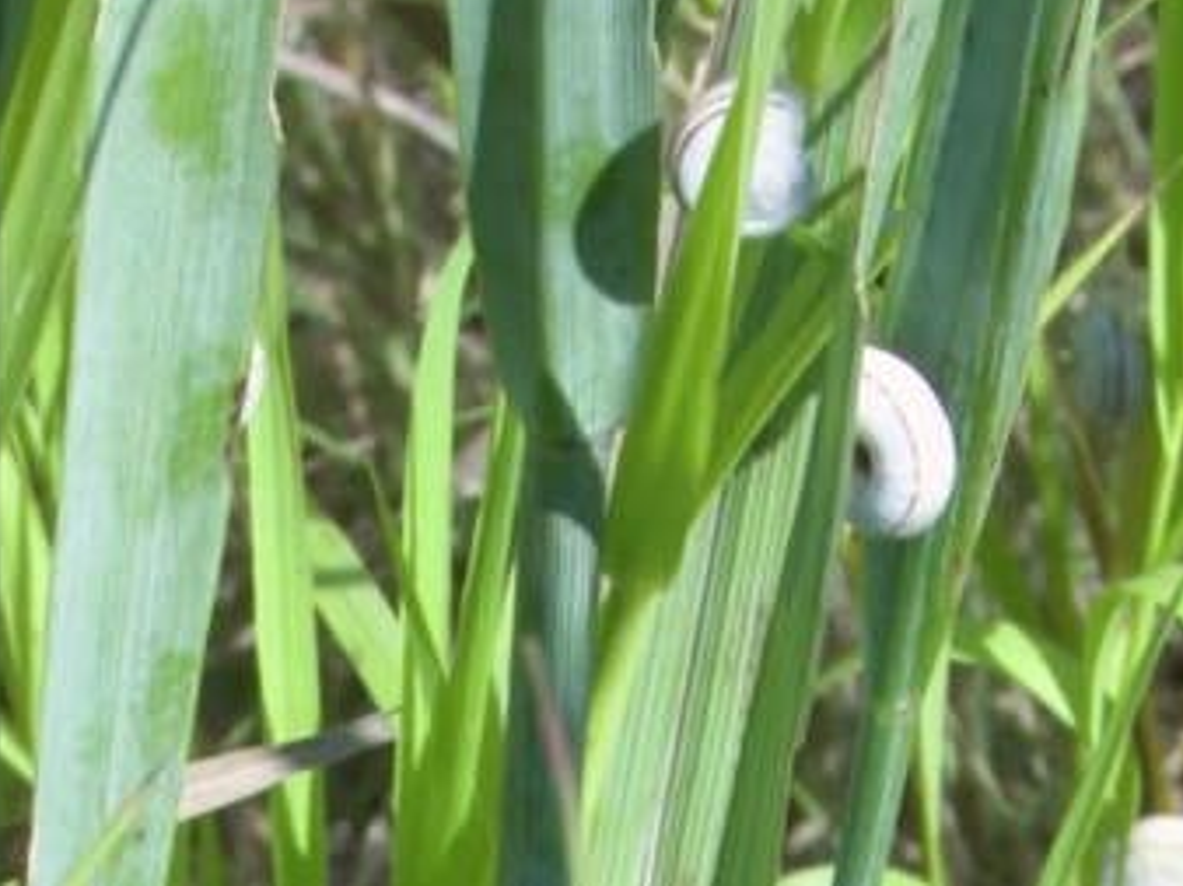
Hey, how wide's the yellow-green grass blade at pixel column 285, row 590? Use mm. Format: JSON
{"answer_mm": 5}
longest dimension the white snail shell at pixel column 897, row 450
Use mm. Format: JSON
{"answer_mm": 13}
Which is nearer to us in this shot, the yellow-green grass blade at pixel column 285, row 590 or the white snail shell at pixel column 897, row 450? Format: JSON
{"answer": "white snail shell"}
